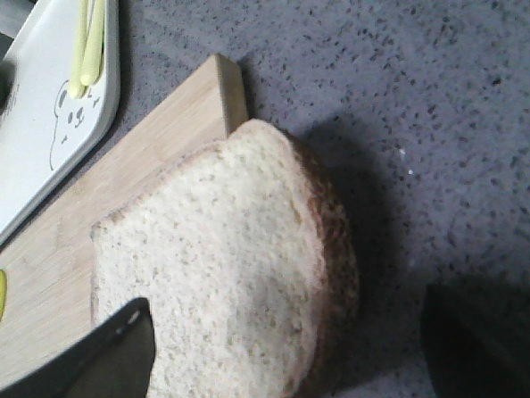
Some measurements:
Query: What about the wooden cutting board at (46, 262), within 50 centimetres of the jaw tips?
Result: Yes
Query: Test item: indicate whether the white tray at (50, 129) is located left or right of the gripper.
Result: Left
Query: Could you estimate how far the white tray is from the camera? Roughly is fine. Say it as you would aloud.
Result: Forty centimetres
